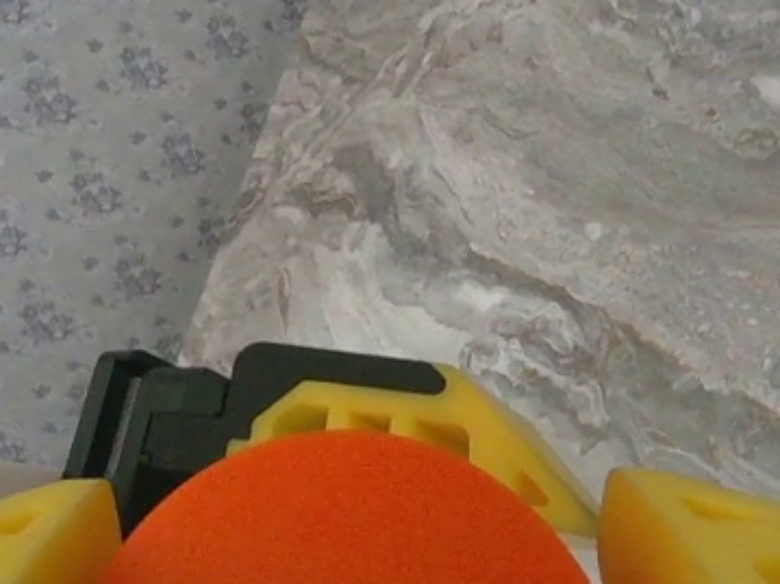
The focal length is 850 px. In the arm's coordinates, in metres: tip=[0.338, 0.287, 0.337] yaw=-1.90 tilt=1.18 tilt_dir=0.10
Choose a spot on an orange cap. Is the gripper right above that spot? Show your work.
Orange cap: at (335, 572)
Spot straight below the gripper: (360, 515)
Gap right in the picture ≈ 0.010 m, ignoring height (the point only appears left of the landing spot because of the viewpoint)
Gap up in the picture ≈ -0.008 m
Picture right, in the arm's axes = (cos(yaw), sin(yaw)) = (cos(-1.90), sin(-1.90)) = (-0.323, -0.946)
Picture up, in the arm's axes = (-sin(yaw), cos(yaw)) = (0.946, -0.323)
Move = gap right · picture right + gap up · picture up = 0.010 · (-0.323, -0.946) + (-0.008) · (0.946, -0.323) = (-0.011, -0.007) m
Target = tip + move = (0.338, 0.287) + (-0.011, -0.007) = (0.327, 0.280) m
Distance to move = √((-0.011)² + (-0.007)²) = 0.013 m
Lined up (within 0.02 m)? 0.013 < 0.02, so yes
